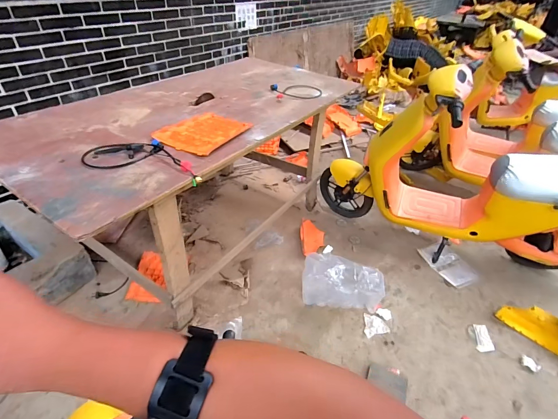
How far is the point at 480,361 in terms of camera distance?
4.532 ft

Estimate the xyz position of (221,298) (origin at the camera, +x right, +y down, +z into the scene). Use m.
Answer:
(-0.297, 0.456, 1.554)

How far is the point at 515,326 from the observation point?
1.47m

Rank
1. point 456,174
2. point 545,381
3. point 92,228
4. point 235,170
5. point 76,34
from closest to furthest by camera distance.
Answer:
point 92,228, point 545,381, point 76,34, point 456,174, point 235,170

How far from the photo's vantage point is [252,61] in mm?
2216

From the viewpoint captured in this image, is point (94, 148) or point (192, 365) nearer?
point (192, 365)

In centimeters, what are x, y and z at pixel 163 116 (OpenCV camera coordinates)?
(-51.1, -40.9, 134.7)

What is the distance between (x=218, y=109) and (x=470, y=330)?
160.6 cm

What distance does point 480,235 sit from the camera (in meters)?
1.66

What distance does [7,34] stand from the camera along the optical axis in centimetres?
152.3

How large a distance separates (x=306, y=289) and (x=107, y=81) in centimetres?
183.7

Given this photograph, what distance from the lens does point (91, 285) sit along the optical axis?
1529 millimetres

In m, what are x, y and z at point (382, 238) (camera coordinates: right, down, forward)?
(0.640, 0.178, 1.909)

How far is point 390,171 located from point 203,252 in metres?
1.11

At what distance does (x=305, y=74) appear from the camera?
6.370 feet

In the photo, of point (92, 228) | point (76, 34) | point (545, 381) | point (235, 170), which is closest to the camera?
point (92, 228)

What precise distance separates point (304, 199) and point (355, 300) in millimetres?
809

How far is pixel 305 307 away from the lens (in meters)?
1.51

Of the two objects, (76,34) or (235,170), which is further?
(235,170)

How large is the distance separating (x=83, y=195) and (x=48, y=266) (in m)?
0.76

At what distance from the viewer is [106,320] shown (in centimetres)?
141.5

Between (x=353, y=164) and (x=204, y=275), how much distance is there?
3.402ft

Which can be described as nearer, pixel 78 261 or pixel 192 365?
pixel 192 365
